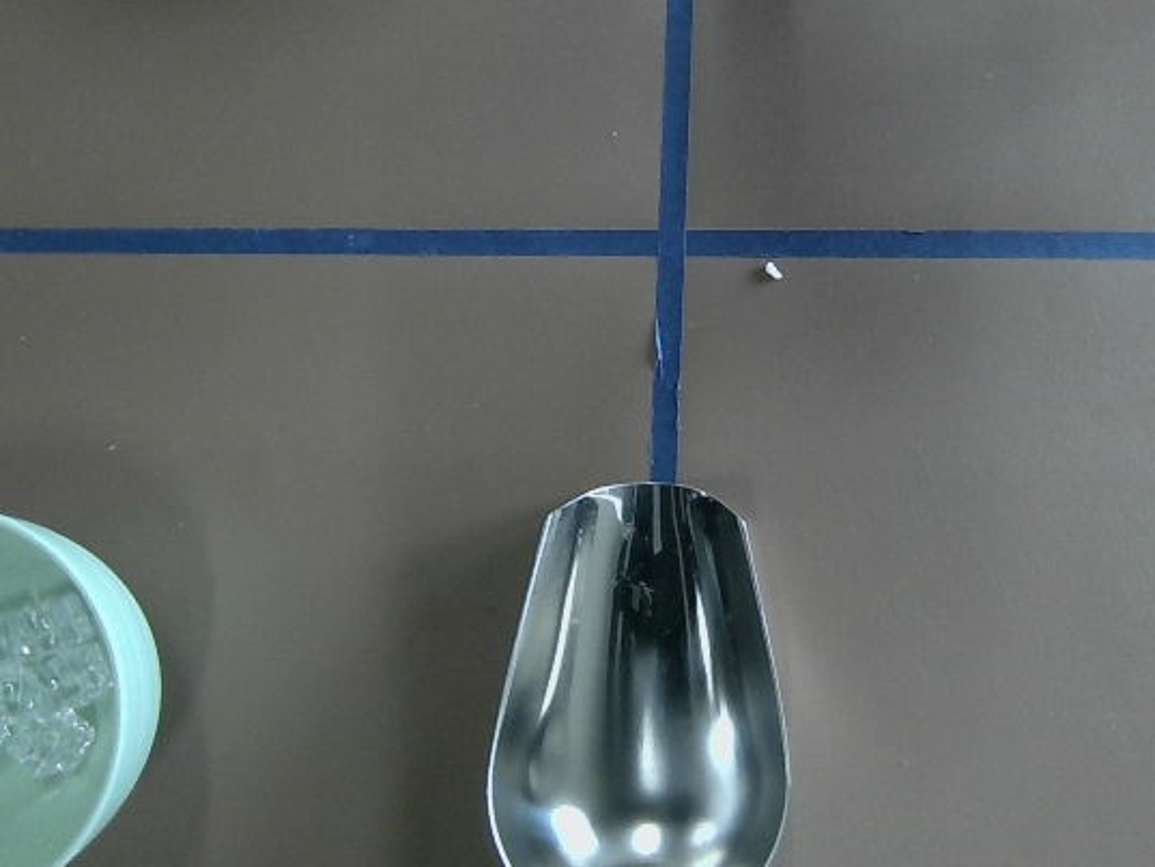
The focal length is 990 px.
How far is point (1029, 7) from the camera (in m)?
0.363
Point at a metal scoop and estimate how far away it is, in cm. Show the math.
Location: (637, 771)
Opposite edges: (500, 718), (781, 718)
Apparent size = 781 - 500 = 281 px
True size: about 9.3 cm
Depth = focal length * true size / apparent size = 990 * 9.3 / 281 = 32.8 cm
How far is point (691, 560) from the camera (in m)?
0.348
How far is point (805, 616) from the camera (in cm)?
35.9
